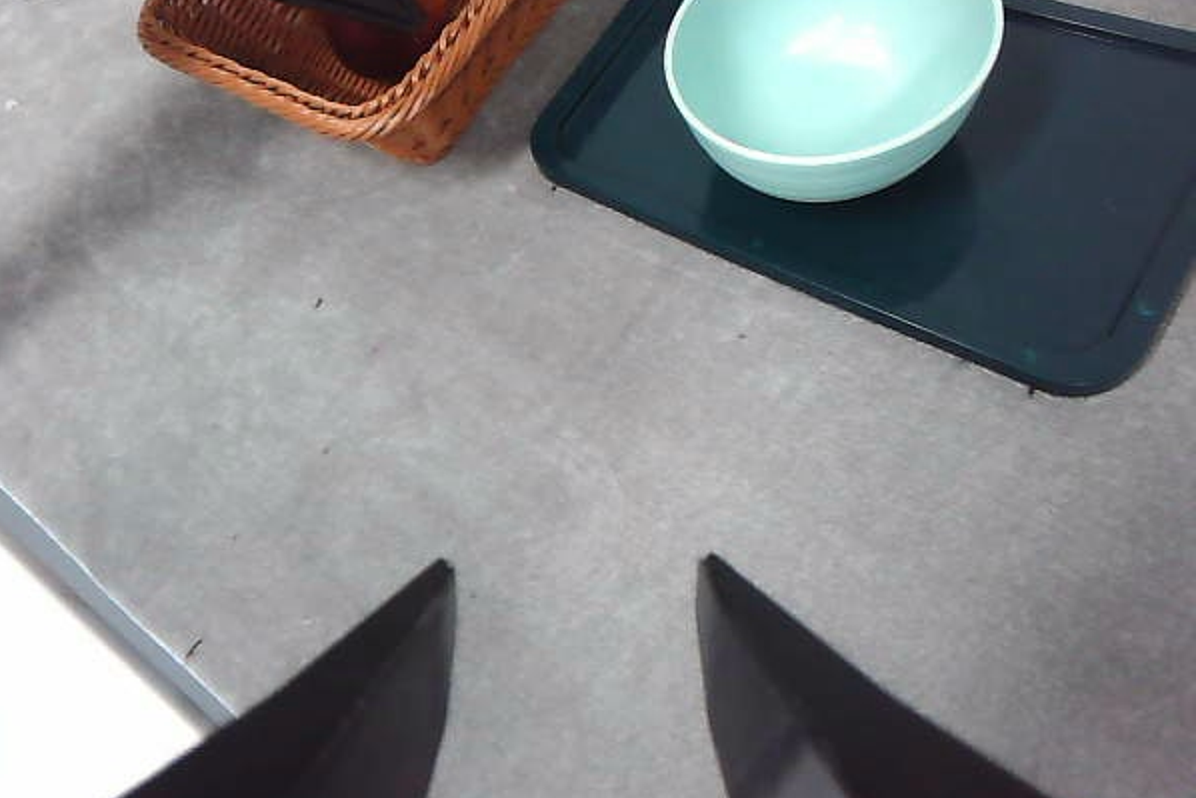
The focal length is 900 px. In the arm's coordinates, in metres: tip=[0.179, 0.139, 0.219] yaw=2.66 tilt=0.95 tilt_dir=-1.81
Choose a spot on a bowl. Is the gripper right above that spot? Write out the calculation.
Bowl: pixel (829, 55)
Where the gripper would land: (766, 772)
Error right in the picture ≈ 0.059 m
Error up in the picture ≈ 0.276 m
Picture right, in the arm's axes = (cos(yaw), sin(yaw)) = (cos(2.66), sin(2.66)) = (-0.886, 0.463)
Picture up, in the arm's axes = (-sin(yaw), cos(yaw)) = (-0.463, -0.886)
Move = error right · picture right + error up · picture up = 0.059 · (-0.886, 0.463) + 0.276 · (-0.463, -0.886) = (-0.180, -0.217) m
Target = tip + move = (0.179, 0.139) + (-0.180, -0.217) = (-0.001, -0.078) m
Distance to move = √((-0.180)² + (-0.217)²) = 0.282 m
Lined up (within 0.02 m)? 0.282 ≥ 0.02, so no
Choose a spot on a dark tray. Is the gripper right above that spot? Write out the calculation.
Dark tray: pixel (1033, 253)
Where the gripper would land: (766, 772)
Error right in the picture ≈ 0.117 m
Error up in the picture ≈ 0.172 m
Picture right, in the arm's axes = (cos(yaw), sin(yaw)) = (cos(2.66), sin(2.66)) = (-0.886, 0.463)
Picture up, in the arm's axes = (-sin(yaw), cos(yaw)) = (-0.463, -0.886)
Move = error right · picture right + error up · picture up = 0.117 · (-0.886, 0.463) + 0.172 · (-0.463, -0.886) = (-0.183, -0.098) m
Target = tip + move = (0.179, 0.139) + (-0.183, -0.098) = (-0.004, 0.041) m
Distance to move = √((-0.183)² + (-0.098)²) = 0.208 m
Lined up (within 0.02 m)? 0.208 ≥ 0.02, so no
